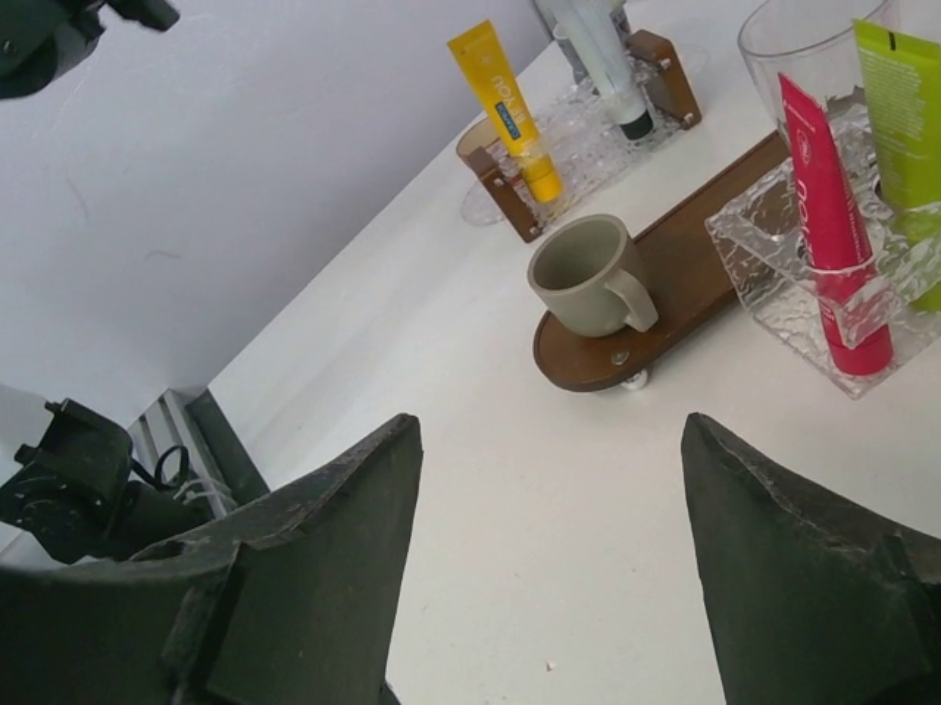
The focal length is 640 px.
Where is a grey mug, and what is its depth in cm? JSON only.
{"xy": [574, 290], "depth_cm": 35.6}
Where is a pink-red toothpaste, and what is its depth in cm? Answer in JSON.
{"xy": [832, 231], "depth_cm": 26.0}
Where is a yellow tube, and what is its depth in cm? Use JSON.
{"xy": [478, 52], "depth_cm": 50.2}
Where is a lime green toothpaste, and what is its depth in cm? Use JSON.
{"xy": [903, 59], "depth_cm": 23.1}
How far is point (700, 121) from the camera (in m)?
0.553
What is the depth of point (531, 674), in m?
0.312
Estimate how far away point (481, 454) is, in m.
0.430
